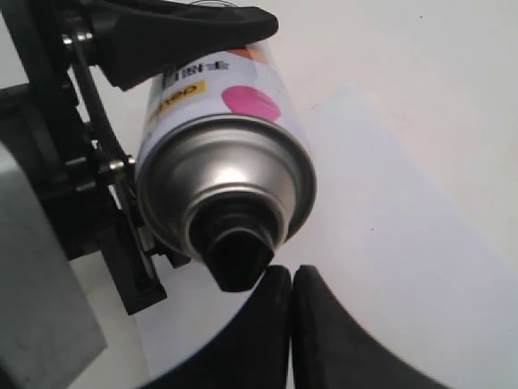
- fingertip advance needed to reach the can @ (223, 126) (centimeters): 3.5
- left/right shift for the can @ (223, 126) (centimeters): left: 2.0
- gripper line to the can @ (223, 126), vertical (wrist cam) (centimeters): up: 4.6
